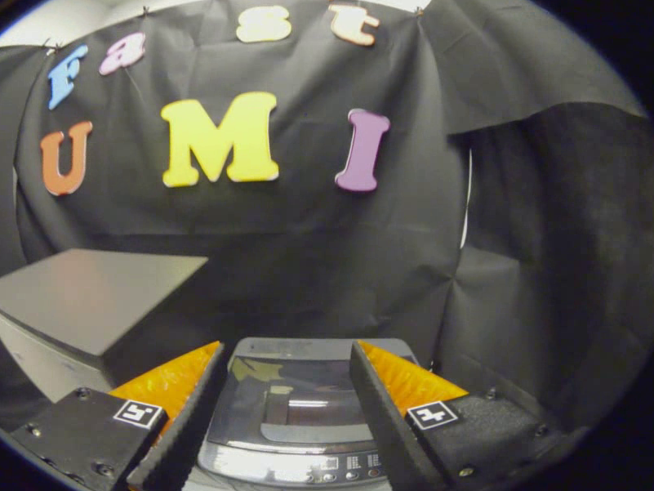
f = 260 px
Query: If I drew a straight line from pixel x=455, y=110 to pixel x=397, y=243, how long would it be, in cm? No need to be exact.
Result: It comes to 53 cm.
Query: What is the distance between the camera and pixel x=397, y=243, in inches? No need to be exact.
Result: Estimated at 33 in.
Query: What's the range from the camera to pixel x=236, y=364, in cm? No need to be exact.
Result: Maybe 44 cm.
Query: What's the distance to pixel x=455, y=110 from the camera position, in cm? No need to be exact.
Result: About 62 cm from the camera.
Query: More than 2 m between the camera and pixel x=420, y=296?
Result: no
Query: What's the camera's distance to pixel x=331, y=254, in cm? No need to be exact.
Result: It's 86 cm away.
